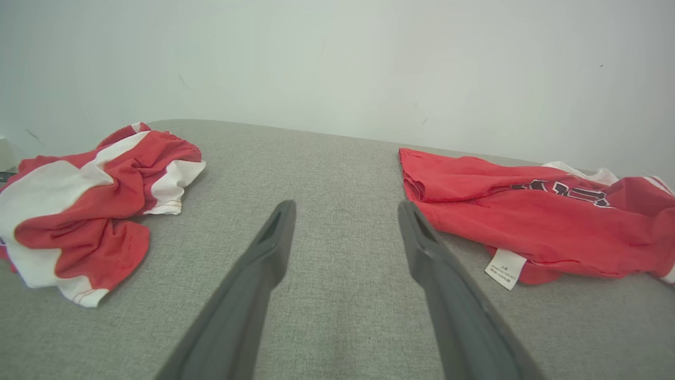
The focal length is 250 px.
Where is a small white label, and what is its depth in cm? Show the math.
Location: (504, 267)
Edges: (497, 281), (515, 252)
Apparent size = sqrt((515 - 497)^2 + (281 - 252)^2) = 34 px
True size ≈ 3.1 cm
Distance = focal length * true size / apparent size = 250 * 3.1 / 34 = 22.8 cm
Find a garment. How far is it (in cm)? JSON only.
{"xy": [76, 248], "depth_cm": 16.8}
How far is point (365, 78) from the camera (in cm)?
58.8
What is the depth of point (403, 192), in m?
0.31
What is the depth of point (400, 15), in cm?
52.1
